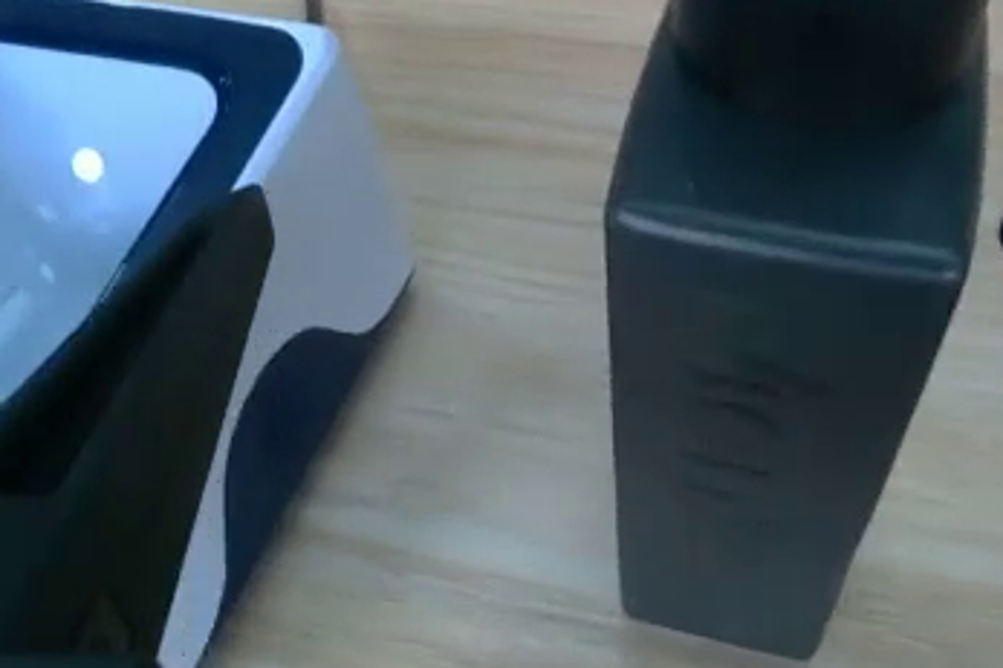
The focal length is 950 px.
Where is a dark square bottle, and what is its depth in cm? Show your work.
Pixel: (767, 357)
Opposite edges: (624, 136), (978, 204)
Apparent span = sqrt((978 - 624)^2 + (204 - 136)^2) = 360 px
Physical span ≈ 3.4 cm
Depth = focal length * physical span / apparent span = 950 * 3.4 / 360 = 9.0 cm
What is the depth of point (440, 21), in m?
0.30
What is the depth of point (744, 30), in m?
0.09
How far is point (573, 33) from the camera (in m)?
0.29
